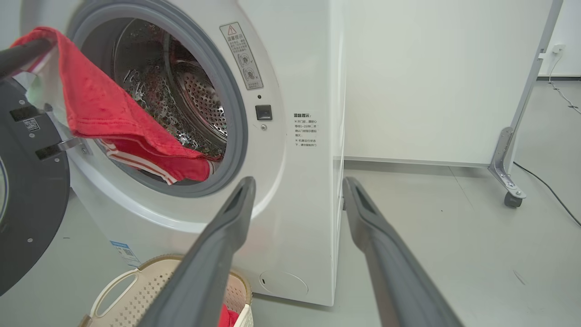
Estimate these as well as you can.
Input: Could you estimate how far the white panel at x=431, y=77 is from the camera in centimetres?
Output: 72.7 cm
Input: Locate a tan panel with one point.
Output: can't see any tan panel
